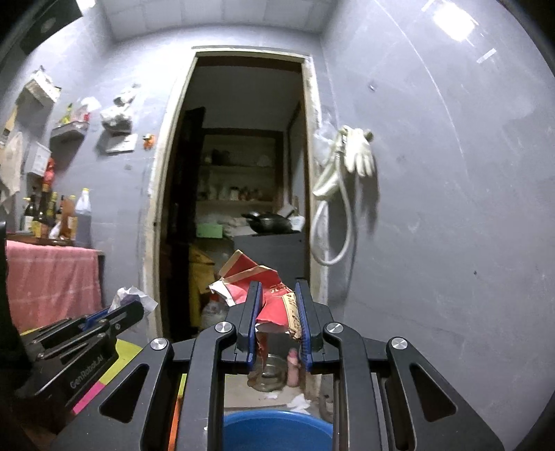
What distance separates the surface at (228, 93) from the camera? Report lengths in centimeters. Just the number. Answer: 152.2
Tell which is farther away: the surface at (113, 284) or the surface at (283, 171). Answer: surface at (283, 171)
Need depth of the surface at (264, 382) from the camera. Report lengths in centimeters. Just the number. Answer: 89.1
From this vantage point, how far off is the surface at (331, 215)? Report lengths in centimeters. Just the number. Answer: 88.2
I need to know which of the surface at (283, 55) and the surface at (164, 331) is farther from the camera. Answer: surface at (283, 55)
Measure how far the surface at (283, 171) and the surface at (264, 382) are from each other. Report lengths in centimeters. Just the number. Answer: 186.7
